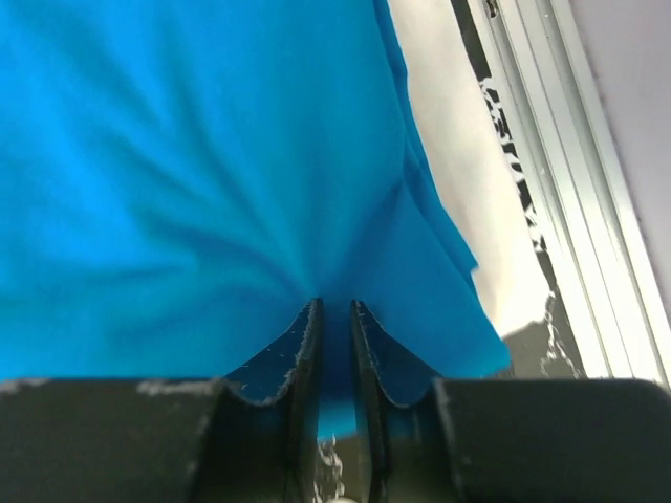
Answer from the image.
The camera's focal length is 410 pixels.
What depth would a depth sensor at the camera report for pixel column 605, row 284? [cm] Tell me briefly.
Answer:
Close to 24.3 cm.
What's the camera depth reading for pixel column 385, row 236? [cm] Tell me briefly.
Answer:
Around 15.0 cm.
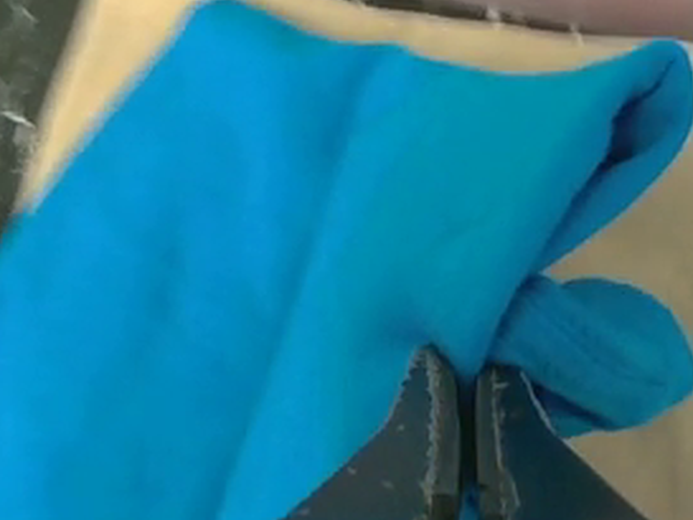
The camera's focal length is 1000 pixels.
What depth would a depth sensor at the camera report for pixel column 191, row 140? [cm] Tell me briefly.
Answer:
Close to 27.5 cm.
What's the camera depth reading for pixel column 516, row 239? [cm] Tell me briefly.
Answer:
Around 13.1 cm.
